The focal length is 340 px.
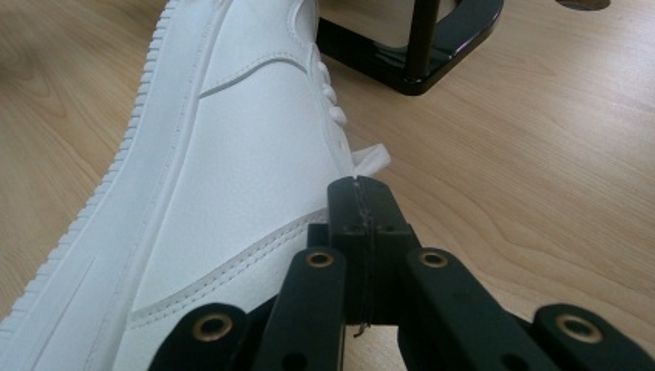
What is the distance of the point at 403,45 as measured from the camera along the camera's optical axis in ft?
0.98

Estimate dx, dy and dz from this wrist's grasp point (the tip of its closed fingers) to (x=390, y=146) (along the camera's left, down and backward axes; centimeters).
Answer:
(-3.5, -3.3, -11.9)

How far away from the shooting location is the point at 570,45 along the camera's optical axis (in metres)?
0.28

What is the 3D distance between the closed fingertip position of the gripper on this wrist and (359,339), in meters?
0.08

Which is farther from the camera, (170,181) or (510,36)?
(510,36)

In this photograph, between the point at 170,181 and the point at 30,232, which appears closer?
the point at 170,181

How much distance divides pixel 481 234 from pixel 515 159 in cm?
6.3

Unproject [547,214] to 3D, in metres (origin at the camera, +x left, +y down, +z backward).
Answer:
(-0.128, 0.017, -0.194)

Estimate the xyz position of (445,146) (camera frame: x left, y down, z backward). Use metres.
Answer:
(-0.081, -0.027, -0.228)

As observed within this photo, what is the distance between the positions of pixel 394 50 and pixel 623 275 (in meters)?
0.21

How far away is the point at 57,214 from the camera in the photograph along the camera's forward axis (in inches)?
8.51

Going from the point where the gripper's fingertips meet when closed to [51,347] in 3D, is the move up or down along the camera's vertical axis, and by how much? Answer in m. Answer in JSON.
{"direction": "down", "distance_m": 0.046}

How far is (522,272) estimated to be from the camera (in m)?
0.17

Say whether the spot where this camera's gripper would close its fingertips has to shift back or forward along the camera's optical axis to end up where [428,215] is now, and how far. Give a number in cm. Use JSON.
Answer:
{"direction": "forward", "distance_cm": 8.6}

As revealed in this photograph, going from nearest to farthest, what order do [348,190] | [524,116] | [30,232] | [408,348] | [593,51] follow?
[408,348]
[348,190]
[30,232]
[524,116]
[593,51]

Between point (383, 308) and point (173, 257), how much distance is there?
87 mm

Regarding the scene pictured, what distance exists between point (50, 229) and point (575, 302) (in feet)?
0.99

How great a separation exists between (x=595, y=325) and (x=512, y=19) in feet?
1.11

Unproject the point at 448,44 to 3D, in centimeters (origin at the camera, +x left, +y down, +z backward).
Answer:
(-10.0, -11.6, -27.4)

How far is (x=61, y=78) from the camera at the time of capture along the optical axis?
0.30m

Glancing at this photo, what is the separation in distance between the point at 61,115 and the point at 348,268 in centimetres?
30.8

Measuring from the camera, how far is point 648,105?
0.778ft

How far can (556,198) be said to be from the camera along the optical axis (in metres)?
0.20

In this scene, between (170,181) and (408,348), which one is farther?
(170,181)

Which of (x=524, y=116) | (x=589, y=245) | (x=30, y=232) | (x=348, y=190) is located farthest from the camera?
(x=524, y=116)

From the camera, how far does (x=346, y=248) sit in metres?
0.08

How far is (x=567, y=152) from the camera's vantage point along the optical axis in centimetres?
21.9
